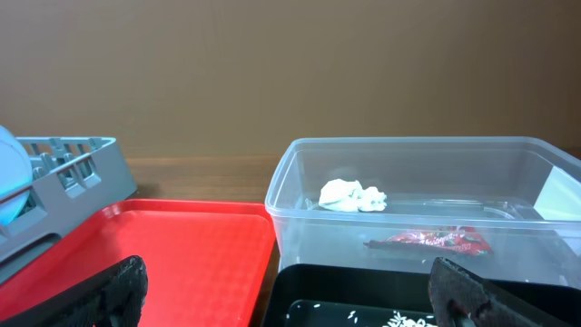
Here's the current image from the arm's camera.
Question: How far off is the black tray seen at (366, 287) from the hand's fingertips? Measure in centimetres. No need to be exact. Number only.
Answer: 22

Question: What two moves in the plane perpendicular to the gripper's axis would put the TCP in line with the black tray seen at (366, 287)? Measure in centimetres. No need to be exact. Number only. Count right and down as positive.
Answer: [7, 15]

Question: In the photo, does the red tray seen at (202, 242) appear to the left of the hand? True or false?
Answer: true

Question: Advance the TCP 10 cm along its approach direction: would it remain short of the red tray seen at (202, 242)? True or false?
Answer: true

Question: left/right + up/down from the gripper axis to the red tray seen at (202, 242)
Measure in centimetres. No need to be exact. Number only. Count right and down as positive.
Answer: [-11, 19]

